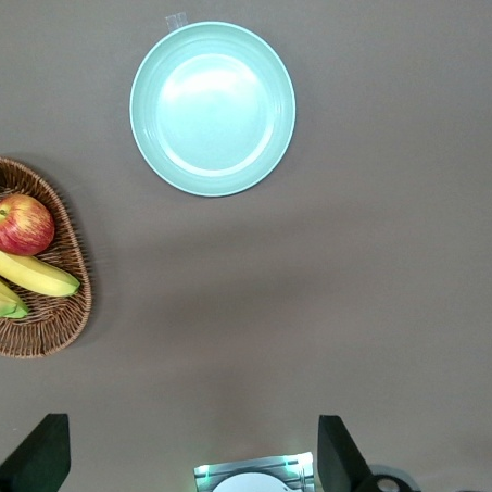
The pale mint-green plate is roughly 19.8 cm across.
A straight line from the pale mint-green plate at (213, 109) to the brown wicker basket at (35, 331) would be 38.7 cm long.
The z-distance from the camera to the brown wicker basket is 58.9 cm.
